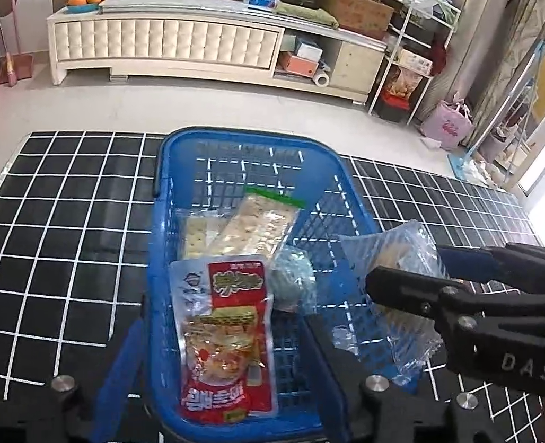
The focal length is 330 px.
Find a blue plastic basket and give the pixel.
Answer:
(171, 175)

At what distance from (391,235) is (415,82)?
1873 mm

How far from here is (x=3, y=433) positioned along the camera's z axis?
45 millimetres

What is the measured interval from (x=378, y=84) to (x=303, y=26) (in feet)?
1.927

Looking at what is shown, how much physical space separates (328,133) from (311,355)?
4.937 ft

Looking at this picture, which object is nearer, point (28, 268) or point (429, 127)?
point (28, 268)

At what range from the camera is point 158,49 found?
4.416 ft

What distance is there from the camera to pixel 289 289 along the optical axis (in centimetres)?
30.5

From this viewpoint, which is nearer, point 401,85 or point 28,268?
point 28,268

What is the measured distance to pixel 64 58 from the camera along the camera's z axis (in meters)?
1.229

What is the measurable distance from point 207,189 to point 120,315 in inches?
6.27

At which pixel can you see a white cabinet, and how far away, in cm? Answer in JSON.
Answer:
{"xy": [171, 37], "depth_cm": 131.5}

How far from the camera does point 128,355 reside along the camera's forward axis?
0.091 m

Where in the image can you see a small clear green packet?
(293, 278)

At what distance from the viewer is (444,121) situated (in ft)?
5.614

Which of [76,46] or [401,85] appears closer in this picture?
[76,46]

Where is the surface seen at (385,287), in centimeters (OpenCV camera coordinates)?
(5.5, 3.1, 14.8)

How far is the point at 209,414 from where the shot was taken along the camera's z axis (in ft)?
0.771

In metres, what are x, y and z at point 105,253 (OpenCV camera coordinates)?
(-0.185, 0.035, 0.326)

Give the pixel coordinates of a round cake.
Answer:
(395, 262)

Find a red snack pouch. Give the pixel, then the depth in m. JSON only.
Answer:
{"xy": [226, 334], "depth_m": 0.247}

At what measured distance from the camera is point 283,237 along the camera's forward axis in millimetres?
314
